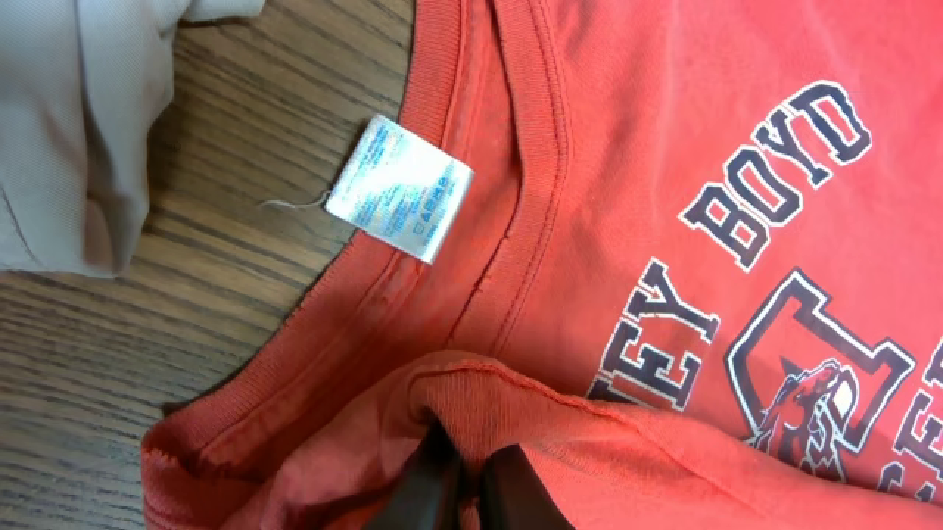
Does the part of the fabric at [86, 58] fall inside the right half of the frame?

No.

Is the right half of the image free of the part of the fabric at [86, 58]?

Yes.

